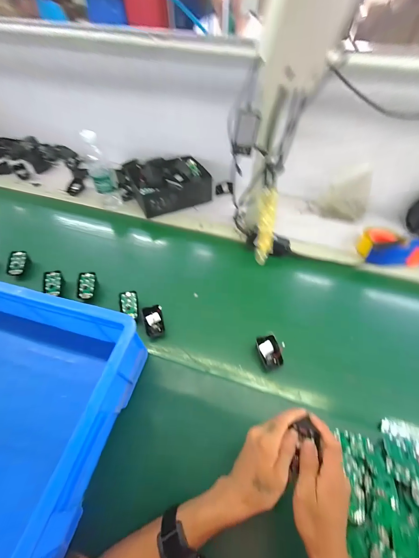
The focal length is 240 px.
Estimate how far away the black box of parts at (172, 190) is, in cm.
83.7
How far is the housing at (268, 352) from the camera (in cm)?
51.4
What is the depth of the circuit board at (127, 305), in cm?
57.1
